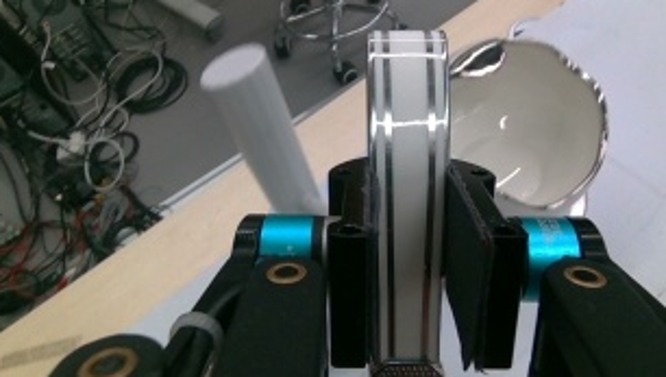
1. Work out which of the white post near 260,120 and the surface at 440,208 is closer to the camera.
The surface at 440,208
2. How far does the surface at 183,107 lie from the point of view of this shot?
141cm
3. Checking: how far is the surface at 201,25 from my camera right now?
151cm
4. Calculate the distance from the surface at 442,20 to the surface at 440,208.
147cm
